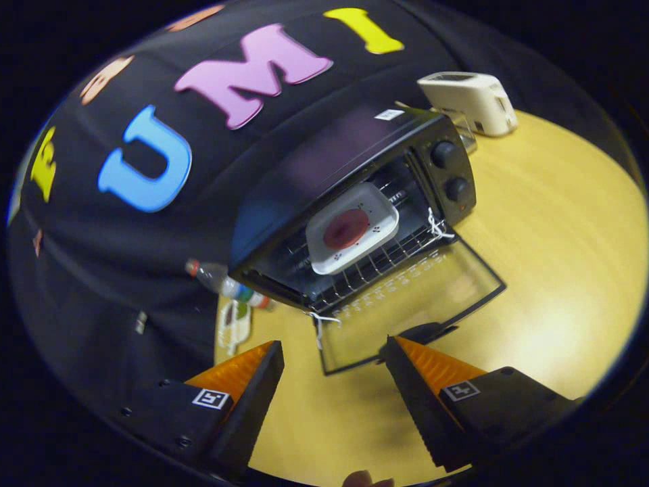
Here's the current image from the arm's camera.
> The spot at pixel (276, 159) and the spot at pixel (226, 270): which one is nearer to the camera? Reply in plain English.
I'd say the spot at pixel (226, 270).
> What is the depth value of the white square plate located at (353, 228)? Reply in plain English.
Depth: 32.1 cm.
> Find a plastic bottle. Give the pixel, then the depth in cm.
(228, 285), 38.2 cm
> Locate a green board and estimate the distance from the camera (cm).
I'd need a view that shows the green board, and this one doesn't.
